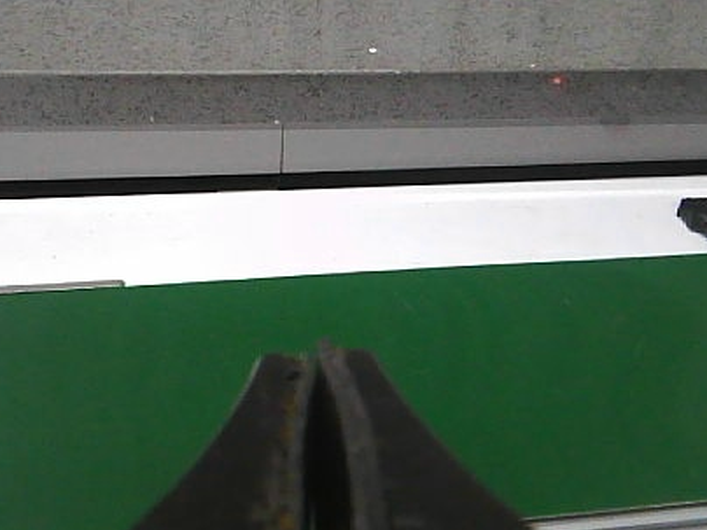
Looking through the camera, the point at x=588, y=144 is about 0.653 m away.
A straight line from the point at x=380, y=44 to the point at x=308, y=44 would be 0.051 m long.
The point at x=51, y=16 sits 0.596 m from the camera.
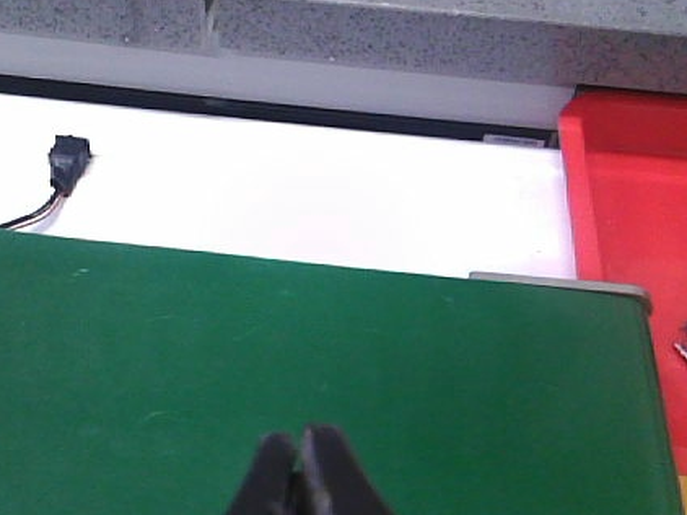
Looking through the camera, the point at x=266, y=504 is about 0.089 m away.
A straight line from the point at x=463, y=383 to the point at x=266, y=504 would be 0.243 m long.
The point at x=463, y=383 sits 0.324 m from the camera.
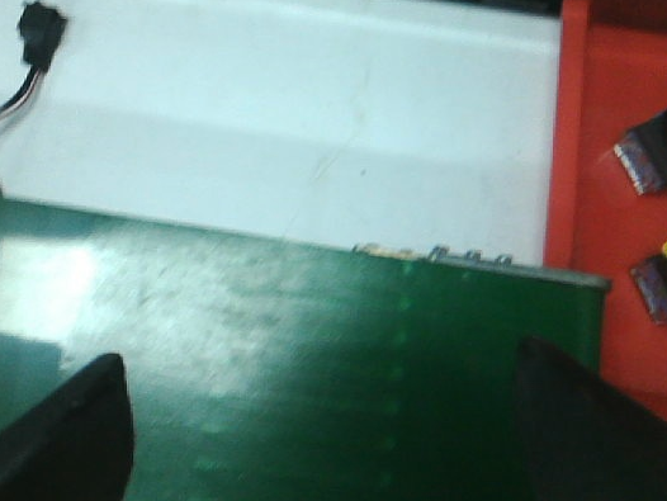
Looking through the camera, the point at x=244, y=270 is about 0.271 m away.
A straight line from the point at x=383, y=230 to the point at x=13, y=313 would be 0.187 m long.
The point at x=146, y=143 sits 0.352 m from the camera.
